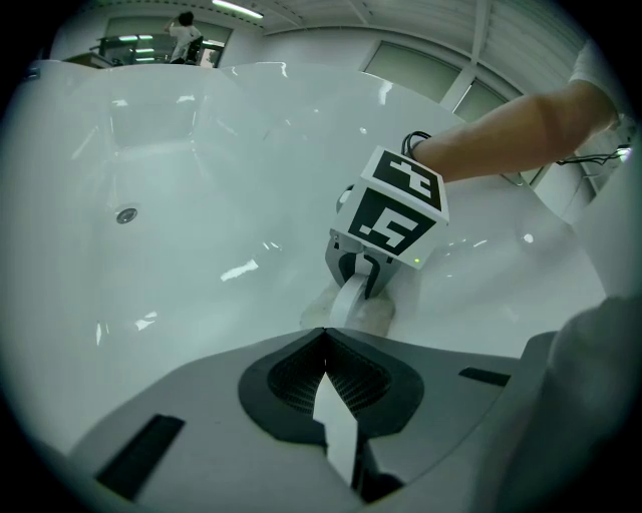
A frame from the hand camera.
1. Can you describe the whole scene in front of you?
A grey gripper with black ribbed fingers is at the bottom of a fisheye view, over a glossy white tub. A person's bare arm reaches in from the right, holding a second device topped with a white cube with black-and-white markers, and its end is near something pale on the tub's surface. Behind the tub is a bright room with ceiling lights and another person in the distance.
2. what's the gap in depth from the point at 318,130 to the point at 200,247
About 5.2 centimeters
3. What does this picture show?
It shows a hand-held device with a marker cube being used inside a shiny white tub, with a gripper in the foreground.
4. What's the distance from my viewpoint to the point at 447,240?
About 19.9 centimeters
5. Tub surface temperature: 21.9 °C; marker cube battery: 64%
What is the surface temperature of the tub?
The tub's surface temperature is 21.9 °C.
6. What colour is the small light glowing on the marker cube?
Yellowish green.
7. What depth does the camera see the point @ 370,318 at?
About 22.4 centimeters
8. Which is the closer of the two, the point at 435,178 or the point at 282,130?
The point at 435,178
